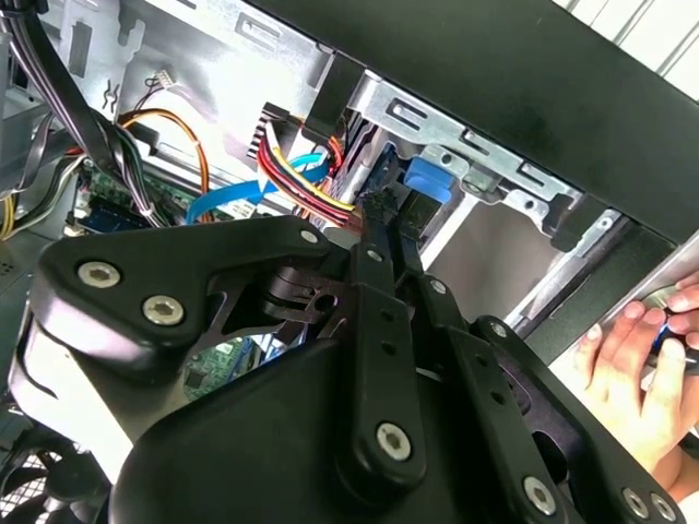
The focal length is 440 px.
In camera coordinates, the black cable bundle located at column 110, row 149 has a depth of 21.1 cm.
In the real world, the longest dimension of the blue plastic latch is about 1.5 cm.
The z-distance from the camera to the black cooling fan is 32.6 cm.
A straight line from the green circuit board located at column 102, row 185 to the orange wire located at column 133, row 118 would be 6.6 cm long.
